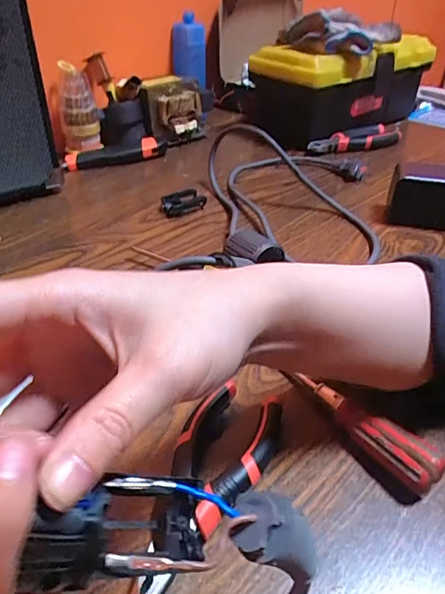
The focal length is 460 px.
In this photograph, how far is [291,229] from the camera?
0.485 metres

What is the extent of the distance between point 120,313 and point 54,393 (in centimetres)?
4.6

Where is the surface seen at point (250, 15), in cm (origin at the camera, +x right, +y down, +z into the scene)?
(4.2, -41.2, 67.2)

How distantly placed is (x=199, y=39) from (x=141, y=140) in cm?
22.3

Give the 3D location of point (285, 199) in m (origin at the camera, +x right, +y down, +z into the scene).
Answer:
(0.074, -0.115, 0.543)

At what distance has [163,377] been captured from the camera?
14.6 centimetres

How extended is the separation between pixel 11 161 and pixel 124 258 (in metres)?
0.179

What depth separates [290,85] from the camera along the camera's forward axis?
0.637 metres

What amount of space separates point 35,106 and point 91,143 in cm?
12.9

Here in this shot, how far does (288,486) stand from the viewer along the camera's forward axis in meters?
0.260

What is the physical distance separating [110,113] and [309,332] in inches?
20.03

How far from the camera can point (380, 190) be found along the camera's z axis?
56.1 centimetres

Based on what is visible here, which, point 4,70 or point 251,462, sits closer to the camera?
point 251,462

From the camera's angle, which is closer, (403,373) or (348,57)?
(403,373)

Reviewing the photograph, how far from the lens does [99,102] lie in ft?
2.101

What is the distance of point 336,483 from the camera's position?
0.859ft

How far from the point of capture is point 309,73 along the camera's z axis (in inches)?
23.19

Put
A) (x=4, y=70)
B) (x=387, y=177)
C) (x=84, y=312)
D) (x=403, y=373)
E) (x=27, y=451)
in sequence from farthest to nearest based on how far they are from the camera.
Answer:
1. (x=387, y=177)
2. (x=4, y=70)
3. (x=403, y=373)
4. (x=84, y=312)
5. (x=27, y=451)

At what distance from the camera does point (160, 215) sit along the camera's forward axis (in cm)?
50.6

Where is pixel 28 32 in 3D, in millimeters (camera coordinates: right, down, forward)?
(-189, -257, 447)

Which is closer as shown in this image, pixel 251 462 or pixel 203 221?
pixel 251 462

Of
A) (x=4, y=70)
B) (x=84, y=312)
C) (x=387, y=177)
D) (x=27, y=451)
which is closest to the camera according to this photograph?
(x=27, y=451)

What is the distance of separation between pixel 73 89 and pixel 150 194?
0.178 m
